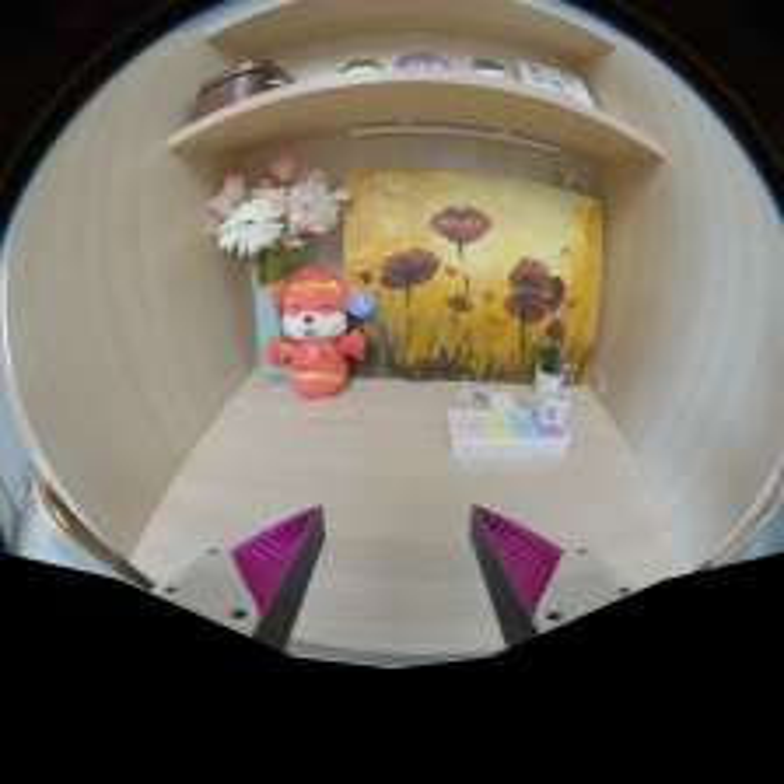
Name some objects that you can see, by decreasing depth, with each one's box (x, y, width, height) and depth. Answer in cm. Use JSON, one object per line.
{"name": "small potted plant", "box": [536, 318, 34, 81], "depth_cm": 51.4}
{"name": "blue flower vase", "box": [256, 287, 31, 98], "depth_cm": 51.3}
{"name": "white plug", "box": [458, 382, 28, 24], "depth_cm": 50.7}
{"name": "small green plant", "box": [536, 336, 31, 38], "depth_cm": 50.1}
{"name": "poppy flower painting", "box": [343, 168, 259, 217], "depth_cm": 49.8}
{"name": "red plush toy", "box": [266, 270, 108, 129], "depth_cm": 47.9}
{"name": "pink and white flower", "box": [287, 200, 45, 38], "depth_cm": 41.7}
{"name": "white pastel power strip", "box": [448, 410, 122, 48], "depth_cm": 41.5}
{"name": "pink and white flower", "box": [273, 154, 25, 32], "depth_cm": 38.3}

